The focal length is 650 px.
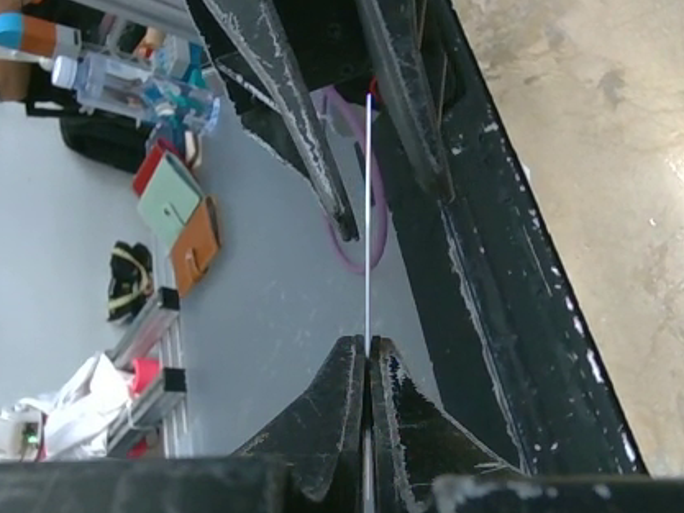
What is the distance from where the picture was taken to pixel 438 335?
0.419 m

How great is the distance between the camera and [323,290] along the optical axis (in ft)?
1.782

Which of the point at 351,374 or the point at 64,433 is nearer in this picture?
the point at 351,374

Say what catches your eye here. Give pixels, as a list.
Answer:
- thin credit card (368, 194)

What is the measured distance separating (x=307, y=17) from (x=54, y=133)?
2968 millimetres

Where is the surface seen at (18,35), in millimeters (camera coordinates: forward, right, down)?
(803, -392, -268)

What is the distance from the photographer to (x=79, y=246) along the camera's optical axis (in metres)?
2.724

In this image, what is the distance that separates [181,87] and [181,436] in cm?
42.1

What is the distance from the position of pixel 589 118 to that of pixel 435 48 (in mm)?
174

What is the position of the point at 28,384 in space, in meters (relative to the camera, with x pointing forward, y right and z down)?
(2.434, -1.162, 0.477)

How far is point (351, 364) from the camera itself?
0.386ft

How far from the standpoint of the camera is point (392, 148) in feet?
1.607

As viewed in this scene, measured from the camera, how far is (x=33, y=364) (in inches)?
97.06

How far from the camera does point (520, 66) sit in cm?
40.2

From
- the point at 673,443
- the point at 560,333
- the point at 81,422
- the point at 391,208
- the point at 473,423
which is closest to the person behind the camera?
the point at 673,443

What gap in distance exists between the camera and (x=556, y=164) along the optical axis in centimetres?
36.6

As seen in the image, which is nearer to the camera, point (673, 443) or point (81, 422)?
point (673, 443)

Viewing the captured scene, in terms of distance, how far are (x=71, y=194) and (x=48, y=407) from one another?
1.986 metres
